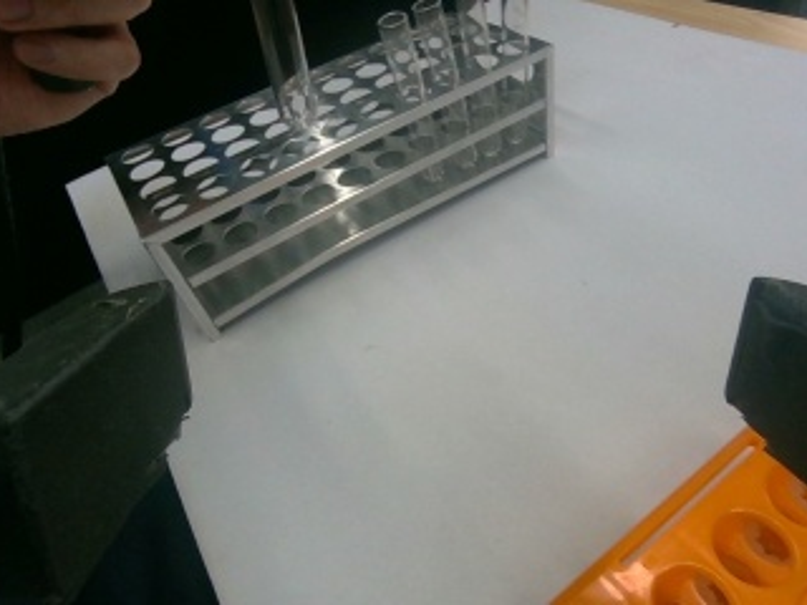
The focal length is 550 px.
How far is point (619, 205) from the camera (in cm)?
31.4
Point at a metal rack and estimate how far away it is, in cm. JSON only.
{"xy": [255, 195], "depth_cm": 26.6}
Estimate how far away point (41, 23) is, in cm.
20.9
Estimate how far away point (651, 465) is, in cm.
20.6
